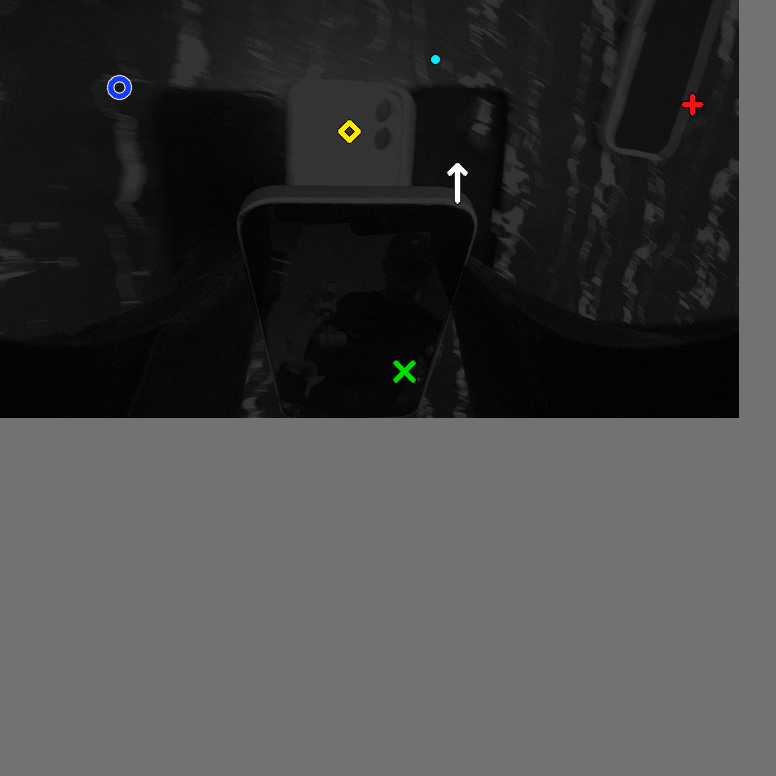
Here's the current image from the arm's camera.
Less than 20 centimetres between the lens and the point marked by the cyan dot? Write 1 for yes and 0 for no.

0

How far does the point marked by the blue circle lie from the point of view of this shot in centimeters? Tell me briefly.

Depth: 19.8 centimetres.

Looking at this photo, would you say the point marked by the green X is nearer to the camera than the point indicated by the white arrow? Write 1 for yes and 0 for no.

1

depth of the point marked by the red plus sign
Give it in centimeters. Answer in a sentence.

The depth is 31.0 centimetres.

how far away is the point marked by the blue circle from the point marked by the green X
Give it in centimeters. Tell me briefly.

Best guess: 20.1 centimetres.

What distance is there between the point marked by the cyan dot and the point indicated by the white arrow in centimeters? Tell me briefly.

~7.3 centimetres

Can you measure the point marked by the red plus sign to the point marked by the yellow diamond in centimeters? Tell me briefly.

Approximately 29.5 centimetres.

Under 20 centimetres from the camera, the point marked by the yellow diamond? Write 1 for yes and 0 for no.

0

